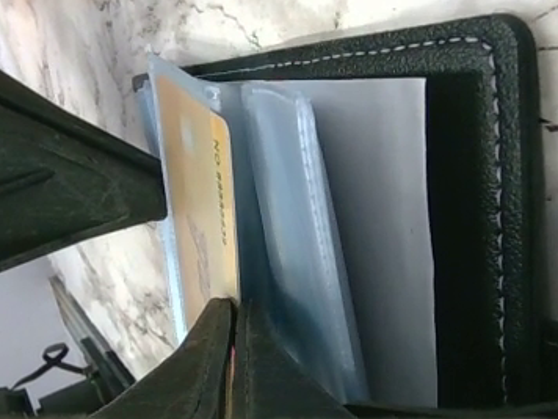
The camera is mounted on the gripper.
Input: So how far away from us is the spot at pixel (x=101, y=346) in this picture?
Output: 58.5 cm
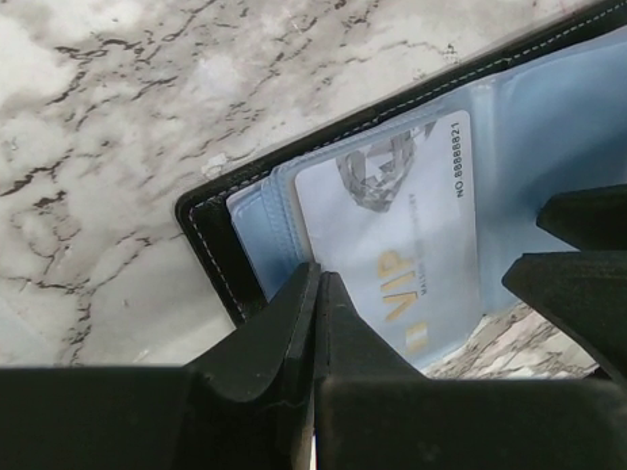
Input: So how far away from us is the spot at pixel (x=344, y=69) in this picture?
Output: 13.4 cm
